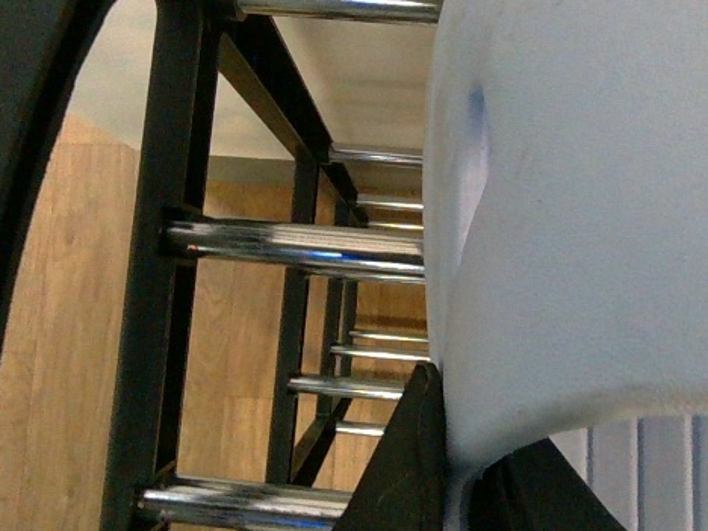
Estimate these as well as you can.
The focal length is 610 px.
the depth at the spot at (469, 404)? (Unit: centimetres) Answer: Looks like 7.4cm.
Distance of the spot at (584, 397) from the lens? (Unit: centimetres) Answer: It's roughly 6.2cm from the lens.
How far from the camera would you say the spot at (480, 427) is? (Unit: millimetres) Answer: 72mm from the camera.
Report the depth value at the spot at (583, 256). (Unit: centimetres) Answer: Looks like 6.3cm.
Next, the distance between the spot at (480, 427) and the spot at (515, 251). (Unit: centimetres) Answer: Somewhere around 2.1cm.
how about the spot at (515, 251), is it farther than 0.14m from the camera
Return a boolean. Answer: false
